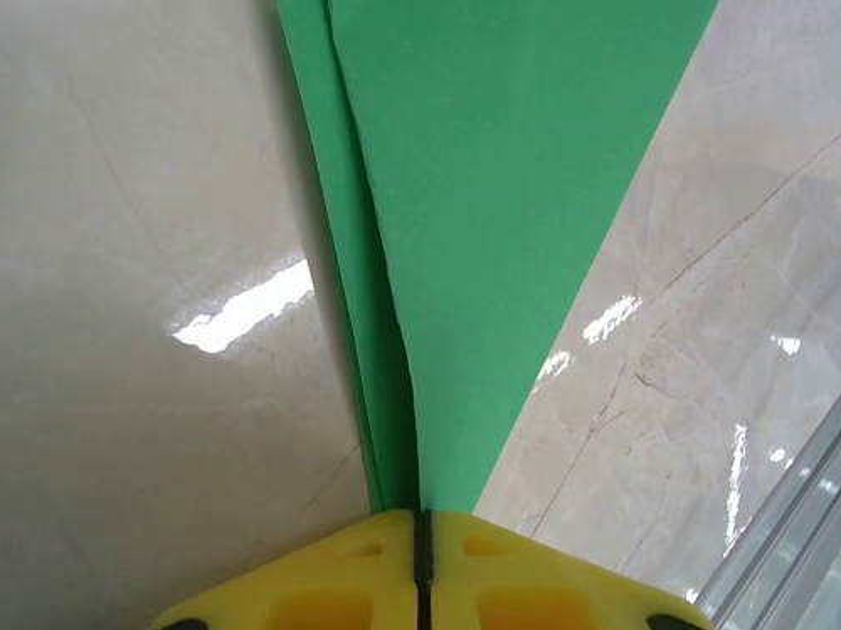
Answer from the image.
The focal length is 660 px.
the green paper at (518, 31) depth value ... 85 mm
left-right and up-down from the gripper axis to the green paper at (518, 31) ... right 12 mm / up 66 mm
